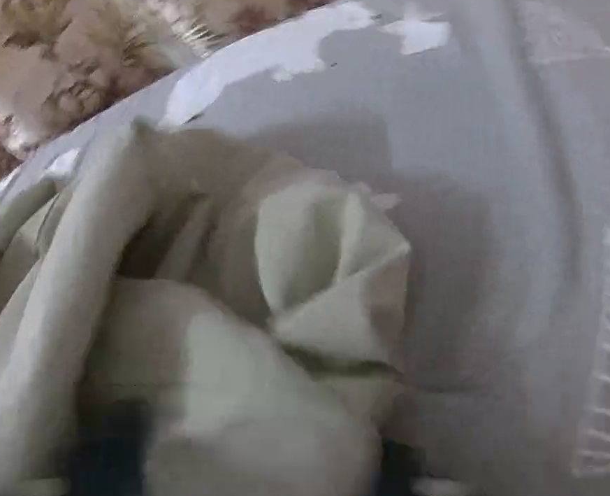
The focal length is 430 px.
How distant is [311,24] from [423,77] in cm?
13.8

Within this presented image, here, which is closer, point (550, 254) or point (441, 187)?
point (550, 254)

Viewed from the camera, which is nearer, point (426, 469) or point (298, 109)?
point (426, 469)

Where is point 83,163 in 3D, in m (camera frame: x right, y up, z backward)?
(-0.188, 0.078, -0.333)

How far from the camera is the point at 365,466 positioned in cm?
8.8

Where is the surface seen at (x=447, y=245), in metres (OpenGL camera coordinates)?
(0.049, 0.001, -0.143)

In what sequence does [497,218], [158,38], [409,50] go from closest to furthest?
1. [497,218]
2. [409,50]
3. [158,38]

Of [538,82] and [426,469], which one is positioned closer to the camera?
[426,469]

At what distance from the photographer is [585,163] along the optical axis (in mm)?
137

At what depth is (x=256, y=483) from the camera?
0.083m

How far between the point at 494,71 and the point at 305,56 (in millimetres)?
133

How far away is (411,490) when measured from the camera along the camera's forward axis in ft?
0.271

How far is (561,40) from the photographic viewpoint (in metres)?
0.181

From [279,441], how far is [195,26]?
402 mm

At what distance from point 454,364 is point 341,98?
0.156m

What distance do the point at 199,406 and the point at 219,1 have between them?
389 millimetres

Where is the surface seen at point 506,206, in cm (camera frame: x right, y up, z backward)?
(7.2, 1.6, -14.2)

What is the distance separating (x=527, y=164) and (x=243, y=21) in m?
0.339

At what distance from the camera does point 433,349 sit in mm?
123

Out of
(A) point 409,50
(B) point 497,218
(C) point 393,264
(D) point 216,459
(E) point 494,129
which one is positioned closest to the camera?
(D) point 216,459

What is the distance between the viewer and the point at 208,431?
0.091 m

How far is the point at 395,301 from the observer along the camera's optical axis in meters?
0.113

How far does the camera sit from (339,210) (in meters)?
0.121
